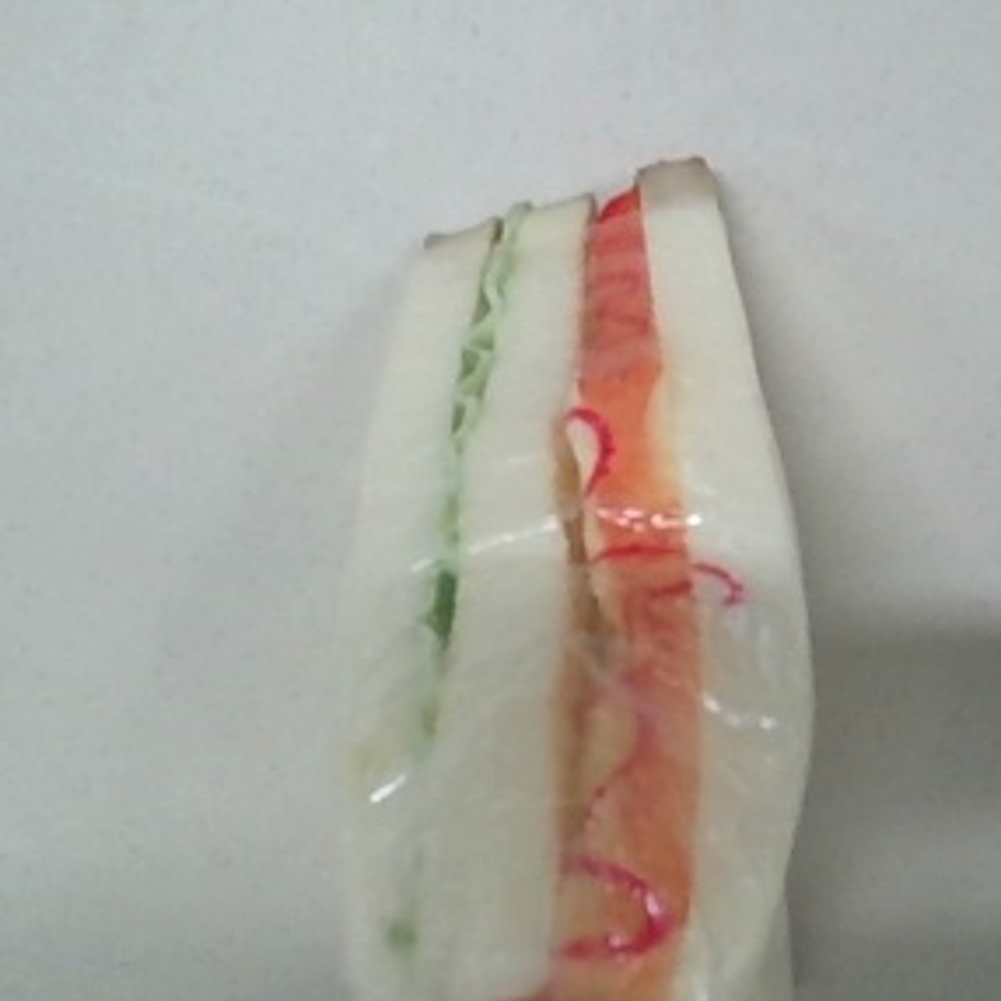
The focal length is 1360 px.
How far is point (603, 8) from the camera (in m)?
0.208
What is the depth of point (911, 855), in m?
0.225
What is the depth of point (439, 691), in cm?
13.3
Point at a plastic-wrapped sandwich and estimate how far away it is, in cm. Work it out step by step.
Location: (572, 607)
Edges: (349, 779), (803, 765)
Size in the image = √((803 - 349)² + (779 - 765)²) = 454 px
Physical size ≈ 4.5 cm
Distance from the camera = focal length · physical size / size in the image = 1360 · 4.5 / 454 = 13.5 cm
